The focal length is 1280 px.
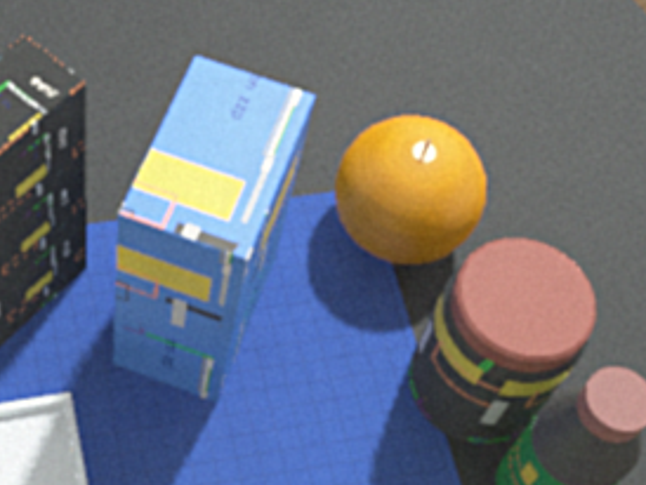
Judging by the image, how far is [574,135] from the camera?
81.5 cm

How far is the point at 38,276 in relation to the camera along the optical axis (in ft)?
2.180

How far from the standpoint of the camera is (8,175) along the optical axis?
56.3 cm

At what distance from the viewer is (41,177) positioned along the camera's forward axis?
592mm

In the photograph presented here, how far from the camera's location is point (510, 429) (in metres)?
0.679

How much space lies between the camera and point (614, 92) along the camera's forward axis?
837 millimetres

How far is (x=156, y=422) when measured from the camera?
67.5cm
